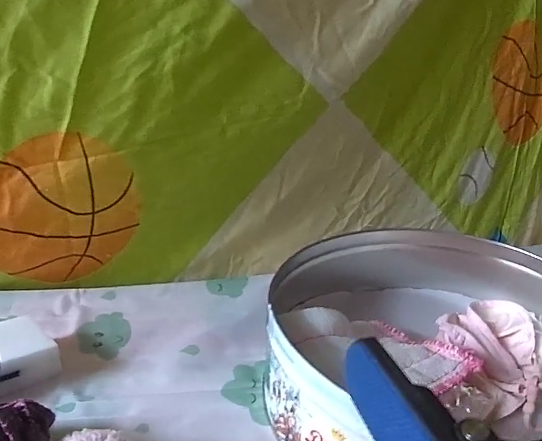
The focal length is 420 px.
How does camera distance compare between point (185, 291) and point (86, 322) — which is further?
point (185, 291)

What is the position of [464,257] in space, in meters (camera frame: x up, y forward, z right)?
(-0.034, 0.375, 0.191)

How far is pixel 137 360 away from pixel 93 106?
19.8cm

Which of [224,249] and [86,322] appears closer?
[86,322]

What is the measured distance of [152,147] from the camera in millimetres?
324

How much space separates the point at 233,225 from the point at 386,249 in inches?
5.84

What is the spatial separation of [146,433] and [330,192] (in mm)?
291

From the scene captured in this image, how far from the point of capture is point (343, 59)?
359 mm

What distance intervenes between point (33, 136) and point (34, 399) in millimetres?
200

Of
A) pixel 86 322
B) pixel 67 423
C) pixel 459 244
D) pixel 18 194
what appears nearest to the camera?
pixel 67 423

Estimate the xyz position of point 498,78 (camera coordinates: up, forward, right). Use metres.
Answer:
(0.169, 0.443, 0.293)

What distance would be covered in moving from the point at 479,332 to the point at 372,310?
105 mm

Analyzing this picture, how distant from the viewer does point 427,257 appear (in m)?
0.384

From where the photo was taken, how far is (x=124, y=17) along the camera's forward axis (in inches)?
10.99

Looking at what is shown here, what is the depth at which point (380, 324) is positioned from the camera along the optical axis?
0.961 feet

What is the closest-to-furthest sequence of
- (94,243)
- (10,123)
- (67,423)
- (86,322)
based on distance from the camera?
(67,423), (10,123), (86,322), (94,243)

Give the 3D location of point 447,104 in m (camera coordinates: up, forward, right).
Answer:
(0.129, 0.436, 0.208)

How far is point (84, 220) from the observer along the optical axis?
0.332m

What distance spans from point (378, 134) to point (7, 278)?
0.396 metres

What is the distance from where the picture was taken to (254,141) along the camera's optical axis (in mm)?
361

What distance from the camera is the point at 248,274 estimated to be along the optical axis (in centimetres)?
42.8

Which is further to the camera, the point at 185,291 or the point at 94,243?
the point at 185,291

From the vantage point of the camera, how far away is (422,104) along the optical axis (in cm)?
42.7
